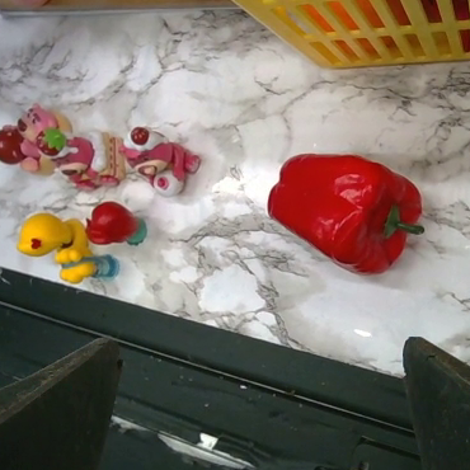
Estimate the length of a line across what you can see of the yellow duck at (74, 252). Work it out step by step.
Physical size ≈ 8.2 cm
Edge pixels: (25, 221), (111, 276)
Size in pixels = sqrt((111 - 25)^2 + (276 - 221)^2) = 102 px
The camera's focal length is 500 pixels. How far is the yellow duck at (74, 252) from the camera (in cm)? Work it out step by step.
Depth = focal length * physical size / size in pixels = 500 * 8.2 / 102 = 40.2 cm
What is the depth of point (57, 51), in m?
0.476
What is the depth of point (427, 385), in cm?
12.2
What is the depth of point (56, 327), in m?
0.471
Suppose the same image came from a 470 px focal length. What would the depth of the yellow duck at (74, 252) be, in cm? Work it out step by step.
Depth = focal length * physical size / size in pixels = 470 * 8.2 / 102 = 37.8 cm
